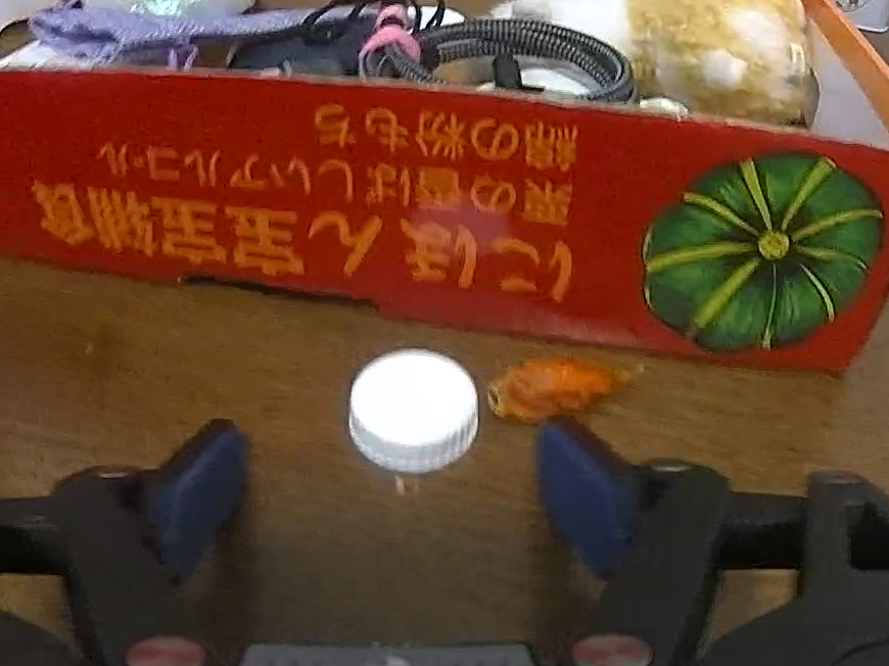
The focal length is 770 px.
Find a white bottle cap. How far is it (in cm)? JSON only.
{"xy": [413, 409], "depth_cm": 16.9}
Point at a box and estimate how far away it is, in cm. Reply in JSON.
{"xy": [293, 199], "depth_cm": 18.7}
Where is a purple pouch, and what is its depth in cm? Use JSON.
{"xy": [150, 26], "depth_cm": 24.9}
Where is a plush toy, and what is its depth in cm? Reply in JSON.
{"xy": [712, 31], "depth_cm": 22.6}
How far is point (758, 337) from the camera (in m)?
0.179
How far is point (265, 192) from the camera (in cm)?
18.8
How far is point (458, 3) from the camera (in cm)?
37.2
